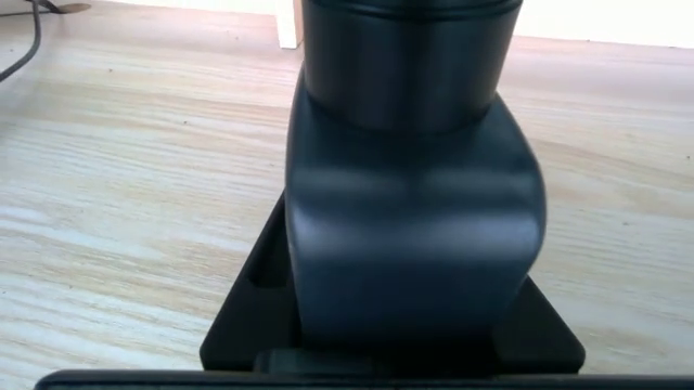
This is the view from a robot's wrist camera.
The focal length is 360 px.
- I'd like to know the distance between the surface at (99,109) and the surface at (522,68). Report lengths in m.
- 0.385 meters
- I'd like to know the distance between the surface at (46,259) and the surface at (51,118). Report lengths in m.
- 0.158 meters
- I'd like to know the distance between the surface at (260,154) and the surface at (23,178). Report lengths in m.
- 0.154 meters
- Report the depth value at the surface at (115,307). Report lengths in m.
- 0.172 meters
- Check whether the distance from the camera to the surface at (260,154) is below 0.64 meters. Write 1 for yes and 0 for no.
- 1
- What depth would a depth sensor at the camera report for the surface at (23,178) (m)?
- 0.237 meters
